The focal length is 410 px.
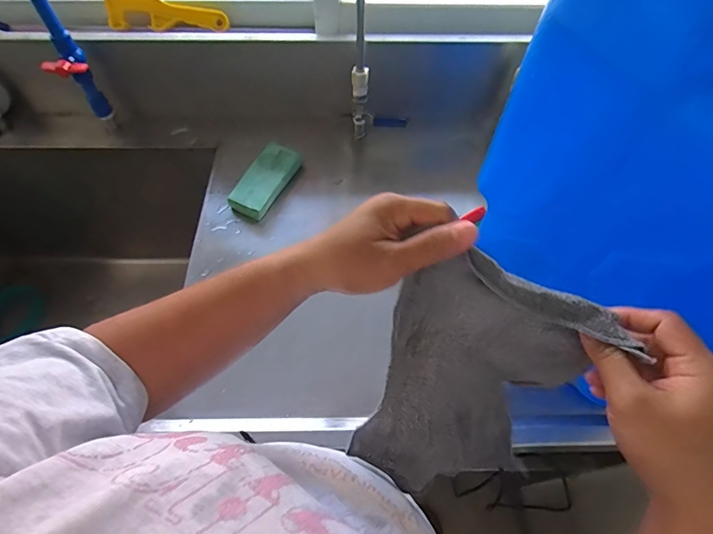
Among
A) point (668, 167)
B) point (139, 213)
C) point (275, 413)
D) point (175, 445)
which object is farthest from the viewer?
point (139, 213)

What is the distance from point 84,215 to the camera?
0.962 metres

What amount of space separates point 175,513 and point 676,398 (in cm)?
28.4

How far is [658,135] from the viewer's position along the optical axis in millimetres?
327

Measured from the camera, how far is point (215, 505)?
205 mm

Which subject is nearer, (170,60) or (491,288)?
(491,288)

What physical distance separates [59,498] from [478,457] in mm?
374

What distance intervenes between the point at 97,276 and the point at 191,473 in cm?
105.5

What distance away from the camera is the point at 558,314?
11.43 inches

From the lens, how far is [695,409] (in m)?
0.243

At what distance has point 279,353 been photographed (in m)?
0.549

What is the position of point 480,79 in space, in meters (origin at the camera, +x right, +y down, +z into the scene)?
(0.219, -0.332, 0.731)

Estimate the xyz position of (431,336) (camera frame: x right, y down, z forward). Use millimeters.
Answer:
(64, 60, 359)

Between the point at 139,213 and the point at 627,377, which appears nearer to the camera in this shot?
the point at 627,377

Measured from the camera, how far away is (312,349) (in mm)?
550

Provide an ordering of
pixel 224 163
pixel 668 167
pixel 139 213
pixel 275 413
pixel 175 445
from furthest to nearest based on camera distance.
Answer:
pixel 139 213, pixel 224 163, pixel 275 413, pixel 668 167, pixel 175 445

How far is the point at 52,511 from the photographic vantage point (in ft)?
0.569

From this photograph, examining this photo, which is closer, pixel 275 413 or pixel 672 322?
pixel 672 322

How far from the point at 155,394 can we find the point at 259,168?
0.448m

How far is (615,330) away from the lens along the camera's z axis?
28.2cm

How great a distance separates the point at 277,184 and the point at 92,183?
19.88 inches

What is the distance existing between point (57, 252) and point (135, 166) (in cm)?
32.9

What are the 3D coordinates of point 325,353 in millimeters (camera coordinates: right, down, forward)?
(-41, 114, 548)
